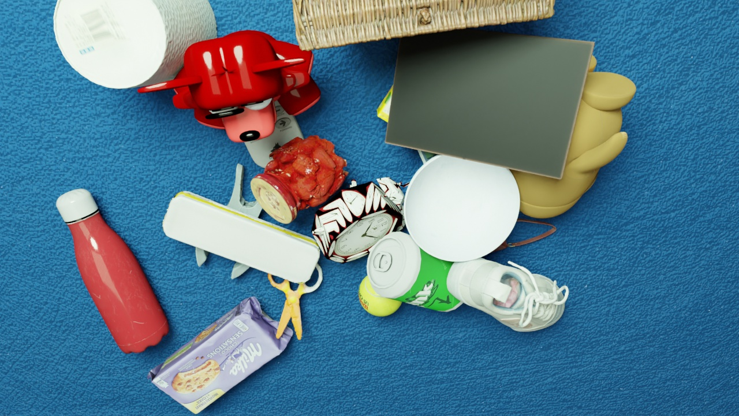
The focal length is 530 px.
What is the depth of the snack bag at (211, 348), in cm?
79.7
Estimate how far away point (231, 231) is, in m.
0.701
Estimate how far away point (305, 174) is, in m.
0.623
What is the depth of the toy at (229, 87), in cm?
56.9
